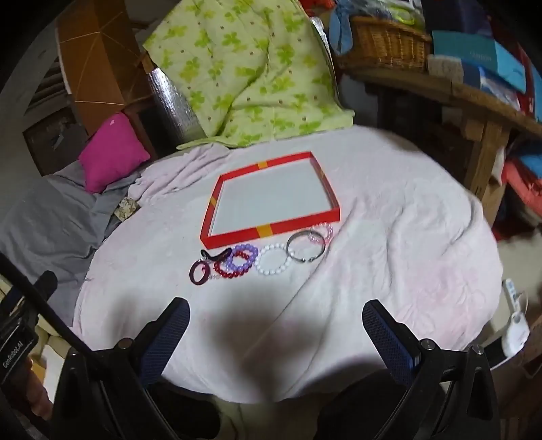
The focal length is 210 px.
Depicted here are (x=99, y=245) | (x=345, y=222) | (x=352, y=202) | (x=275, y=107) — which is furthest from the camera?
(x=275, y=107)

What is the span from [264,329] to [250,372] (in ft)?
0.216

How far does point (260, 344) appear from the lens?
0.845 ft

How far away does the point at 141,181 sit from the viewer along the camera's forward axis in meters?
0.759

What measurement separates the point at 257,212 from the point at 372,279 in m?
0.265

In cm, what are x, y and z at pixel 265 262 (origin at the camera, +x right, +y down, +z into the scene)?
(-1.5, 4.0, 34.6)

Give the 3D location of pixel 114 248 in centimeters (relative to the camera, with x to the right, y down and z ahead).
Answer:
(-54.6, 3.5, 55.4)

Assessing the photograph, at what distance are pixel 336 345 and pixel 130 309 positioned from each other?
40.8 centimetres

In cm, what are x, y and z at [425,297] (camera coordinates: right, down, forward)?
(21.9, 8.5, 23.7)

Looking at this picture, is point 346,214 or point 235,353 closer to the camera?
point 235,353

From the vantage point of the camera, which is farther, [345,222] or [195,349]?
[345,222]

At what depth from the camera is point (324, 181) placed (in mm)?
444

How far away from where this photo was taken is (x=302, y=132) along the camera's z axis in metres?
0.745

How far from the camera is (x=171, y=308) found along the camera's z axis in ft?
0.296

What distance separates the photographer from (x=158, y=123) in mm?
978

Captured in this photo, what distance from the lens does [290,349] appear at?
0.247m

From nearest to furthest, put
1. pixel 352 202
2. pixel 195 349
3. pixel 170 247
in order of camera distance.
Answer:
pixel 195 349 → pixel 352 202 → pixel 170 247

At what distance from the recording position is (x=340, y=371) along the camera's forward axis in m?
0.222

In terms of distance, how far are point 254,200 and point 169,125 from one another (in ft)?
3.324

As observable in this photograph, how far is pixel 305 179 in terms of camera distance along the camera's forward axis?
0.484m

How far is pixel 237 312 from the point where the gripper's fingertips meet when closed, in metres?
0.194

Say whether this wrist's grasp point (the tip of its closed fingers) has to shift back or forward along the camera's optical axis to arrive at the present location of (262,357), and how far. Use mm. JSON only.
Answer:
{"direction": "forward", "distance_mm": 117}

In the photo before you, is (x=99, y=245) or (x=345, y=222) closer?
(x=345, y=222)

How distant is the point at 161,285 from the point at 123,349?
36.6 cm

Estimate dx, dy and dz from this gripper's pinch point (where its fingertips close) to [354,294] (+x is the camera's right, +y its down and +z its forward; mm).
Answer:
(110, 41, 140)

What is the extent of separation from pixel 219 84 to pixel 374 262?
1.047 m

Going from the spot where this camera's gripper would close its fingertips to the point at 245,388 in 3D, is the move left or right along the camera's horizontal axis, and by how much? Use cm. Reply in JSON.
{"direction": "left", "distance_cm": 4.2}
